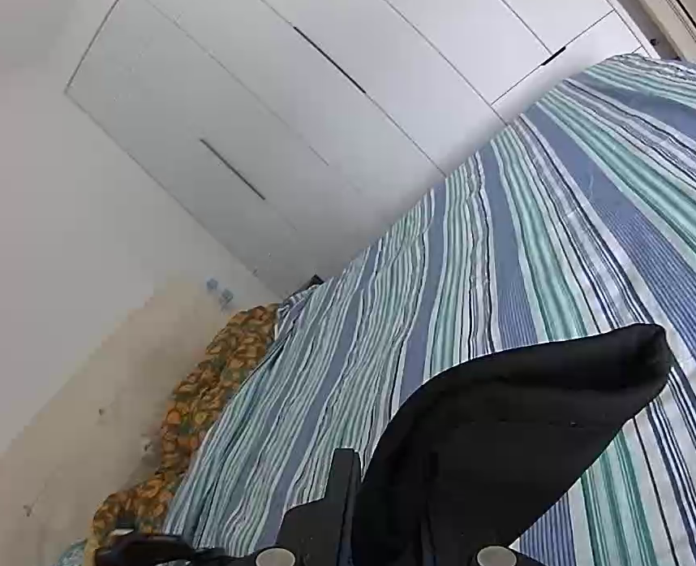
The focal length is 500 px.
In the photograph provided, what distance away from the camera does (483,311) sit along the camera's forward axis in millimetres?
749

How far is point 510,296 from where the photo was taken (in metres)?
0.708

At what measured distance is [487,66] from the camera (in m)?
2.110

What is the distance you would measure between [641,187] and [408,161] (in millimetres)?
1853

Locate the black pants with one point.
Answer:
[504,426]

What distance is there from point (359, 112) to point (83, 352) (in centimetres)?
165.2

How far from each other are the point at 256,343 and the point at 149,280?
2.709 ft

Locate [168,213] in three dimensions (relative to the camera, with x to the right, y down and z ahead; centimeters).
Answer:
(-102.3, -41.1, 271.0)

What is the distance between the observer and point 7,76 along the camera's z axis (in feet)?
7.684

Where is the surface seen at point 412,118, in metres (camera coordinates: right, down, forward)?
(0.299, -0.798, 2.309)

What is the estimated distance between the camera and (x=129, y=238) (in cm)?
236.4

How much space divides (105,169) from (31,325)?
118.9 centimetres

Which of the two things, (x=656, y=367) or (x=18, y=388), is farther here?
(x=18, y=388)

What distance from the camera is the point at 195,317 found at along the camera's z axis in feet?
6.841

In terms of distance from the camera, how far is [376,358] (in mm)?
989

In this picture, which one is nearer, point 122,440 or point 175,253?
point 122,440

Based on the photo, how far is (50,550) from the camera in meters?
1.069

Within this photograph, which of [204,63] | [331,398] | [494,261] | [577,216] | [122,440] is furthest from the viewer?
[204,63]
